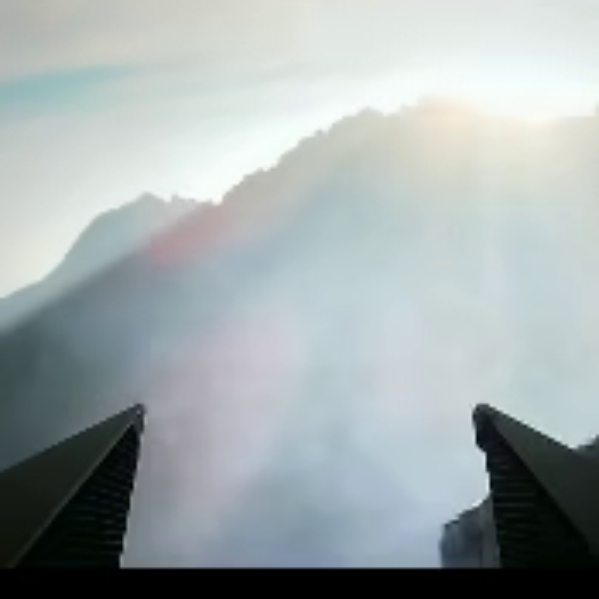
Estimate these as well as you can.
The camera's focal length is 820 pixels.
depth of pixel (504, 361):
48.5 cm
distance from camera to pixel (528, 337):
48.6 cm
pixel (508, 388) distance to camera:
47.8 cm
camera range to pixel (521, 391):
47.6 cm
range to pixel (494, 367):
48.5 cm
